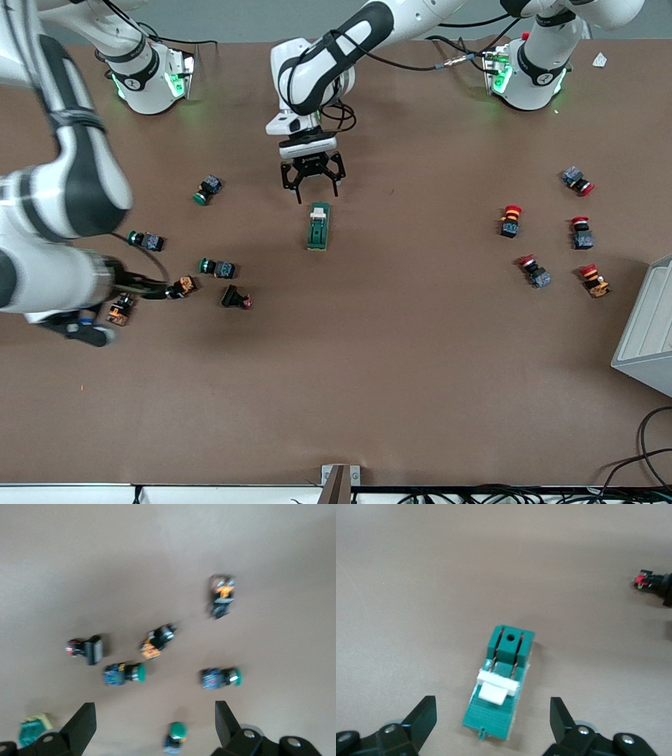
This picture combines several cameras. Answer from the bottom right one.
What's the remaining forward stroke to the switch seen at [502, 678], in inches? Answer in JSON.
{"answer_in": 1.1}

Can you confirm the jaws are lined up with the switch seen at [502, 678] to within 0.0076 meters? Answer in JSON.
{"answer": false}

